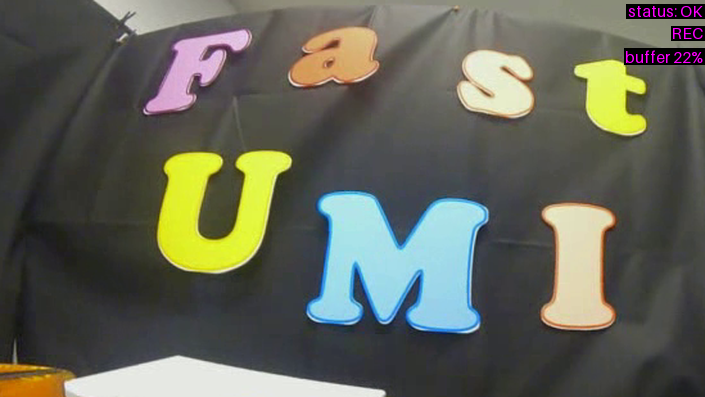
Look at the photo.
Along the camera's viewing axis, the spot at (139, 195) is 101 centimetres out.
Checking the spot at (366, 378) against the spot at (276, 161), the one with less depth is the spot at (366, 378).
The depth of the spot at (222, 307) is 88 centimetres.
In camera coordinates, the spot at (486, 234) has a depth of 83 centimetres.
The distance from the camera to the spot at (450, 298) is 80 centimetres.
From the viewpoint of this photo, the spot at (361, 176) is 93 centimetres away.
